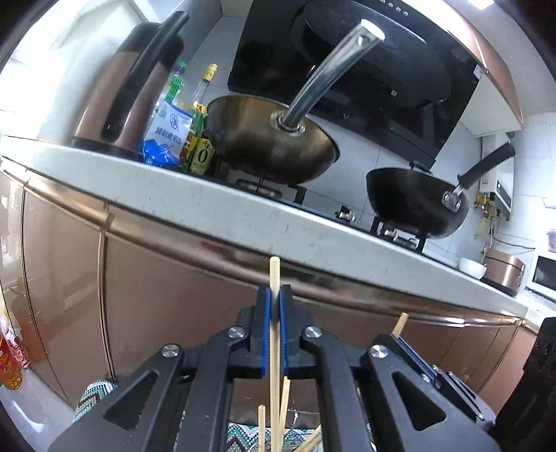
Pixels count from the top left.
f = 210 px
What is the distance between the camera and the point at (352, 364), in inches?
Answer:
2.6 inches.
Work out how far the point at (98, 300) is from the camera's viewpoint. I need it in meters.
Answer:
0.196 meters or so.
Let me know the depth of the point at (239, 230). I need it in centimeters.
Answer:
It's about 18.6 centimeters away.
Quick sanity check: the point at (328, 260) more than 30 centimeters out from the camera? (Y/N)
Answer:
N
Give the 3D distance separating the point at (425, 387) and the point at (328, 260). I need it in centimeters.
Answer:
Approximately 15.5 centimeters.
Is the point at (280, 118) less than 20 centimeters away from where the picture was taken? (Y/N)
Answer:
N
